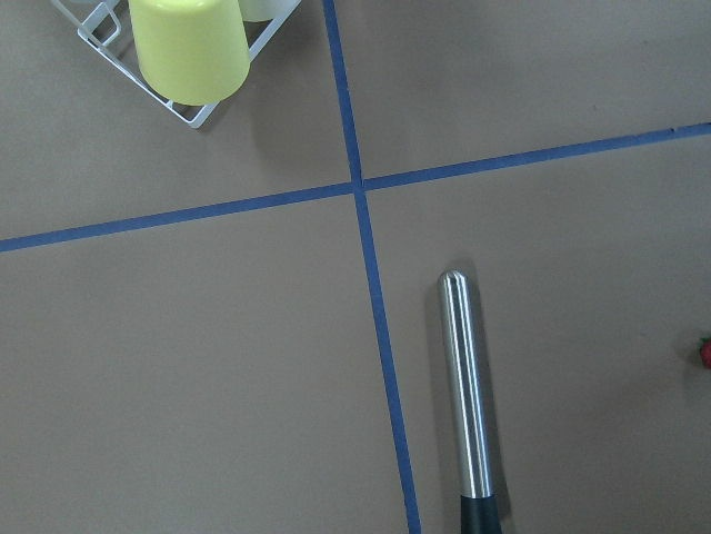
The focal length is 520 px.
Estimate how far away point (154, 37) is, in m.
0.30
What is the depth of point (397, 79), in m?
0.44
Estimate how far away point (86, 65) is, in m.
0.45
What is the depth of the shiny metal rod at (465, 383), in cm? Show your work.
Actual size ≈ 17.3 cm
Endpoints: (452, 270), (478, 497)
Size in pixels = √((478 − 452)² + (497 − 270)²) = 228 px
Distance from the camera = focal length × actual size ÷ size in pixels = 520 × 17.3 ÷ 228 = 39.5 cm
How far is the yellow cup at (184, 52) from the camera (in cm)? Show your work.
Actual size ≈ 6.9 cm
Endpoints: (137, 52), (248, 52)
Size in pixels = 248 − 137 = 111 px
Distance from the camera = focal length × actual size ÷ size in pixels = 520 × 6.9 ÷ 111 = 32.3 cm
